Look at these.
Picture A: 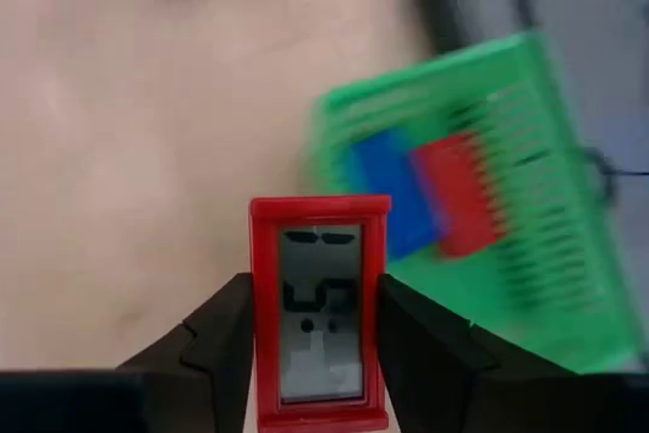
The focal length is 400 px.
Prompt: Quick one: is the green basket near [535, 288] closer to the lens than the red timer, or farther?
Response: farther

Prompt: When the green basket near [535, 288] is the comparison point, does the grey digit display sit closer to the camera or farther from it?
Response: closer

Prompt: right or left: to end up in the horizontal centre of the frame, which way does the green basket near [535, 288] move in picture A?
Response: left

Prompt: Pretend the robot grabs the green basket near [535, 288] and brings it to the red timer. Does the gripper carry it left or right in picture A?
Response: left

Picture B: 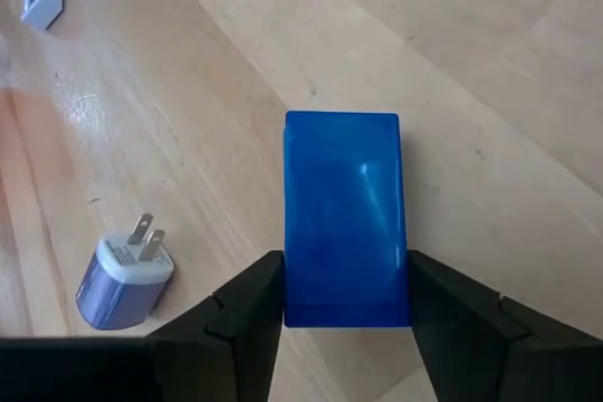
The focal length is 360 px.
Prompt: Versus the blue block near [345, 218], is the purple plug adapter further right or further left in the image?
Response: left

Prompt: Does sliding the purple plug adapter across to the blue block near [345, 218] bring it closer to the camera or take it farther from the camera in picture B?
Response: closer

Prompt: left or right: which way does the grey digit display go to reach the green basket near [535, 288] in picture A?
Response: right

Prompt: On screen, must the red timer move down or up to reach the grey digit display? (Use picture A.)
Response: down

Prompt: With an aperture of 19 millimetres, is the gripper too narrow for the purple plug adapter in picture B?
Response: yes

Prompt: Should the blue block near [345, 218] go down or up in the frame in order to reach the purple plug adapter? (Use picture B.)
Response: down

